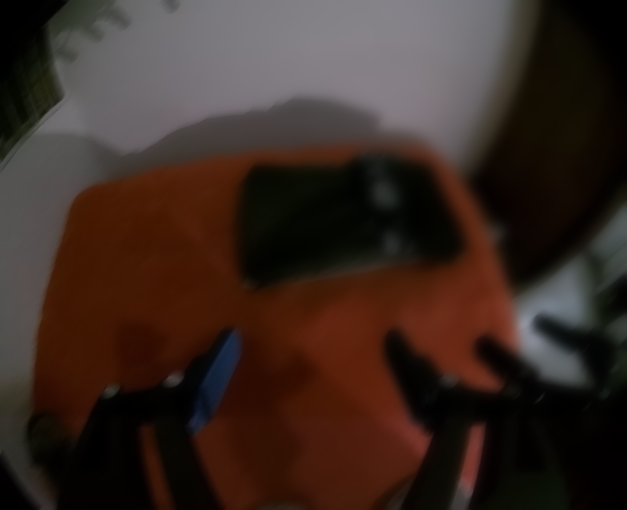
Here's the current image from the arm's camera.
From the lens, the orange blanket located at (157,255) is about 19.3 inches away.
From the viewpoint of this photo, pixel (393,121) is 31.0 inches away.
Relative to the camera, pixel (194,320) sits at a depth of 17.0 inches.
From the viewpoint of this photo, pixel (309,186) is 20.6 inches away.
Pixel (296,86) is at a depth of 25.5 inches.
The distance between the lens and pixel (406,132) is 32.6 inches.
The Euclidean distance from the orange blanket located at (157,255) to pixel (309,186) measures 15.7 inches.
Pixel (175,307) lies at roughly 17.3 inches from the camera.
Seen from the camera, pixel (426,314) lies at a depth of 18.4 inches.
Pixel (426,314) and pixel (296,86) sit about 30.8 inches from each other.
